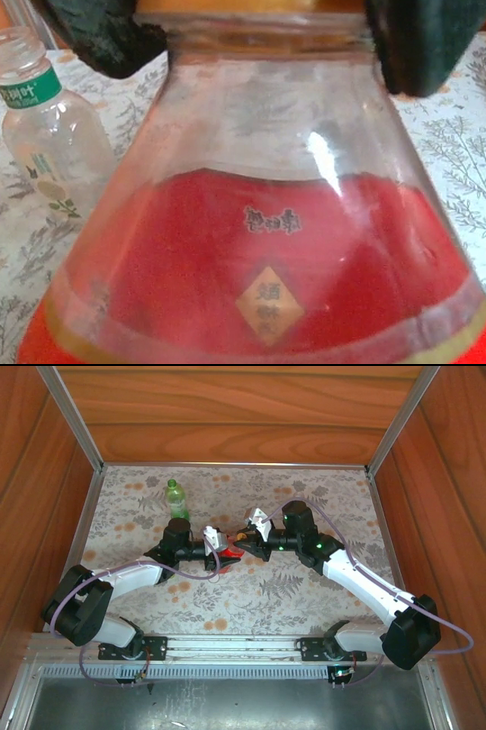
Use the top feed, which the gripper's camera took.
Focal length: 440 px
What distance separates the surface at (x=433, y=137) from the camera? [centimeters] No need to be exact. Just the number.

41

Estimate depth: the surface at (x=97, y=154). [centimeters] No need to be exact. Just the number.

37

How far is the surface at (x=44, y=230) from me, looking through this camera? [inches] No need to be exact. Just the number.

15

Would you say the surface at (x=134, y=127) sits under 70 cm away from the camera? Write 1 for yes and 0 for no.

1

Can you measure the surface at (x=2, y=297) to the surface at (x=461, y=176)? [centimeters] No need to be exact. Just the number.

38

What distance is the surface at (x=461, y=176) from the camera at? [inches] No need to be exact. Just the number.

14

